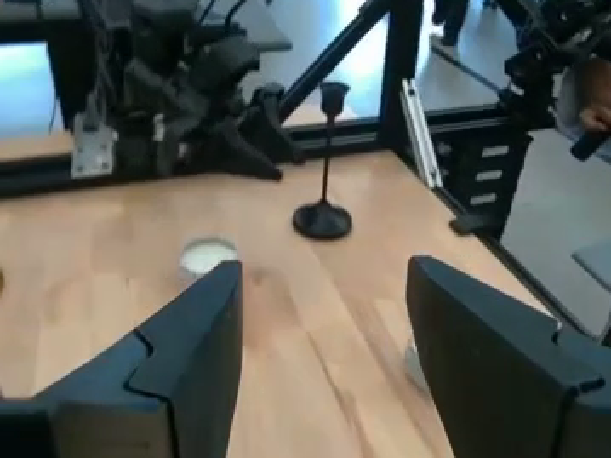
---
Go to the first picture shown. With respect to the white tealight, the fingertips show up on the right side of the frame.
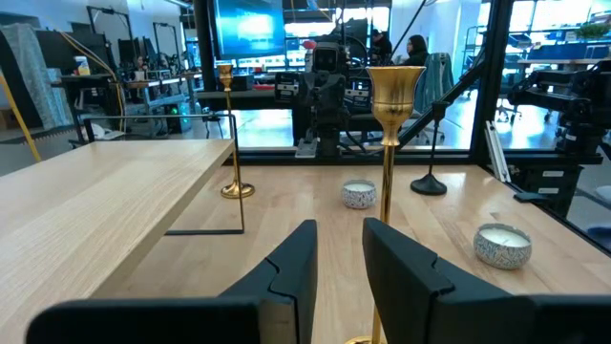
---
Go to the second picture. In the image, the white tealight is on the right.
